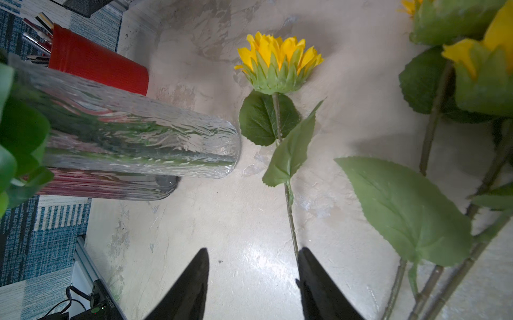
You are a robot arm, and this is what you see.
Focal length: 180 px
[request] How far ahead along the tool axis is the big leaf at (257, 116) from the TCP?
[reply] Along the gripper's pointing direction, the big leaf at (257, 116) lies ahead of the fingertips by 13.8 cm.
[request] In the wrist camera image, what side-to-side and up-down translation aligns the tool tip with the big leaf at (257, 116)?
[reply] Aiming the tool tip at the big leaf at (257, 116) without moving forward requires 0.3 cm to the right and 3.7 cm up.
